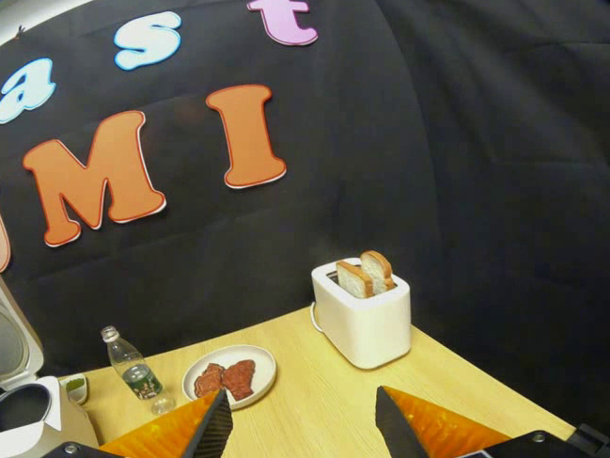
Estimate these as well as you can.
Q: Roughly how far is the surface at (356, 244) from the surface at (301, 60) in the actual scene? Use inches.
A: 23.0
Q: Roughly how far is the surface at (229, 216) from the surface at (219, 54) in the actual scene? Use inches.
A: 18.6
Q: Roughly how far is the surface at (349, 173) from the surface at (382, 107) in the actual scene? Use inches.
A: 9.7
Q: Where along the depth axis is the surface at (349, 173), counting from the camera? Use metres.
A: 0.772
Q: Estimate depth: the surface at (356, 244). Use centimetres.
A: 81.5
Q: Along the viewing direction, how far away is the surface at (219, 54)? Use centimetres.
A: 61.2
